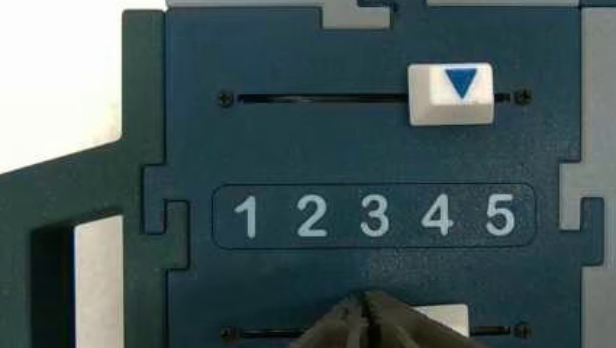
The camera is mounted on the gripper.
Operator: Judging from the image, how far is point (147, 158) from the top slider at (451, 94)?
Robot: around 73 millimetres
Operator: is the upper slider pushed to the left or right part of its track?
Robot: toward the right
Operator: For this image, determine the depth of point (32, 151).
Robot: around 240 millimetres
Operator: How far is point (147, 158) from me, looking through this camera?
Robot: around 153 millimetres
Operator: Please tell me the depth of the top slider at (451, 94) as seen from the camera.
Robot: around 137 millimetres
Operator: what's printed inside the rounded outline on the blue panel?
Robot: the numbers 1 to 5
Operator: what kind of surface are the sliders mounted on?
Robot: a dark blue panel
